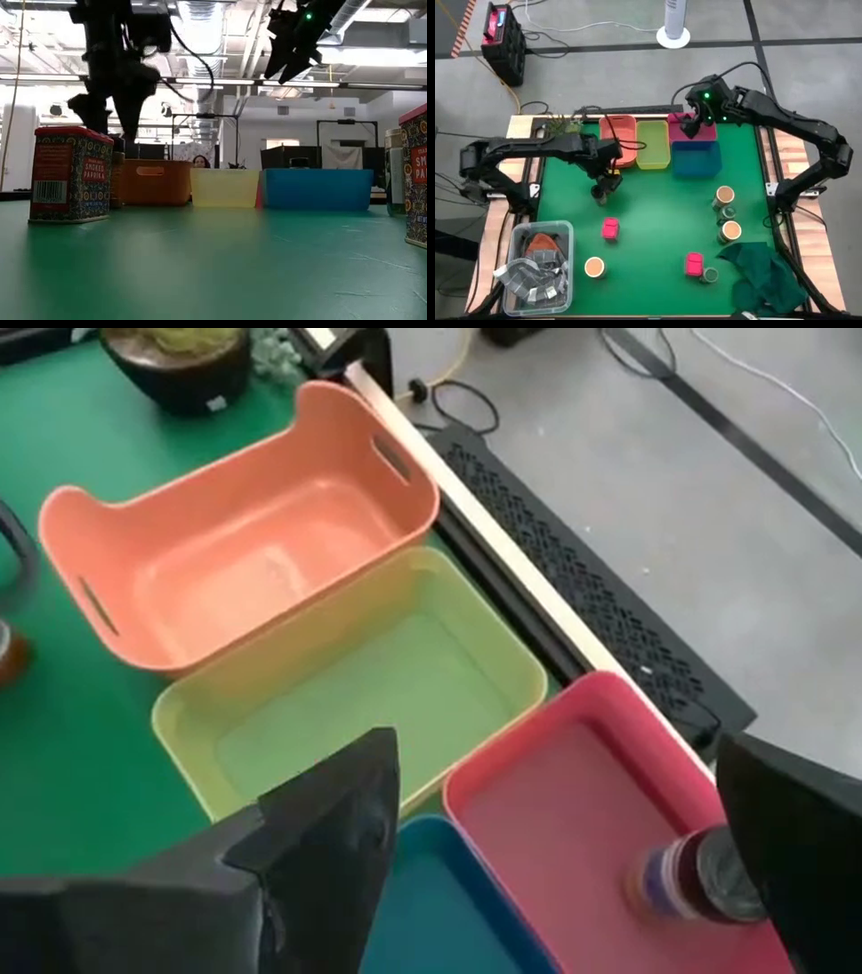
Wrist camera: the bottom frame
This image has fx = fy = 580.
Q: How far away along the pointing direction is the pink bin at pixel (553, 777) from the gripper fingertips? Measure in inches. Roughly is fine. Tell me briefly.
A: The pink bin at pixel (553, 777): 9 inches.
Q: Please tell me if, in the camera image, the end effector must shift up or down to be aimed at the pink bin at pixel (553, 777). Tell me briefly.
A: Down, as the camera sees it.
